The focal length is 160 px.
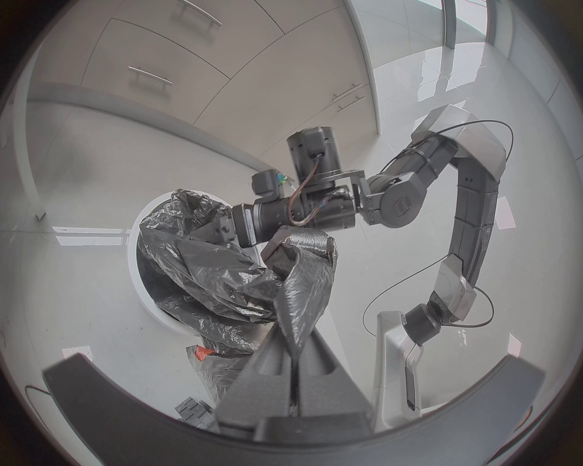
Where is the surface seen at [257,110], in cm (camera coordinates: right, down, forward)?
(-13.5, -48.5, 51.7)

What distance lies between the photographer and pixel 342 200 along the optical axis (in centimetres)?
17.6

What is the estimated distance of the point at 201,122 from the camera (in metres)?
0.47

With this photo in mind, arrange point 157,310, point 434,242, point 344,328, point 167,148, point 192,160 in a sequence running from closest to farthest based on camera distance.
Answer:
1. point 157,310
2. point 167,148
3. point 192,160
4. point 434,242
5. point 344,328

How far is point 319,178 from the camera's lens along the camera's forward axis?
0.552 ft

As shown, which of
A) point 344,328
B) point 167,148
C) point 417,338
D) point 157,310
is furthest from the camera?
point 344,328

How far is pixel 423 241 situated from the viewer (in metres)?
0.71

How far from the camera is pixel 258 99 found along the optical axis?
46.8 cm

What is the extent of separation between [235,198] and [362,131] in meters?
0.83

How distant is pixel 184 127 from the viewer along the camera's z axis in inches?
19.26

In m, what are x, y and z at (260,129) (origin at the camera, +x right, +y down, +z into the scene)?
(-0.139, -0.460, 0.613)

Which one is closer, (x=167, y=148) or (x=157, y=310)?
(x=157, y=310)

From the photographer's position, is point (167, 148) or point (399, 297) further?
point (399, 297)

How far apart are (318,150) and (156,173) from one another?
54.2 cm

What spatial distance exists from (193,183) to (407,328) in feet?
2.58

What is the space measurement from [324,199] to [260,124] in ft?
2.03

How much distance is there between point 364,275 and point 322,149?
2.957ft

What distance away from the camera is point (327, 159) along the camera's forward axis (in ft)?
0.53

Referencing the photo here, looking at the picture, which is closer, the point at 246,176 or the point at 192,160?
the point at 192,160

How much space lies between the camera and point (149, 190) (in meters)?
0.37

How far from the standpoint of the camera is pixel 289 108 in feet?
1.80

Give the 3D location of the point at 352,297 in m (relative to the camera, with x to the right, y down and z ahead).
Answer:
(0.386, 0.405, 0.918)

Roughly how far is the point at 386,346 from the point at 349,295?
739 mm
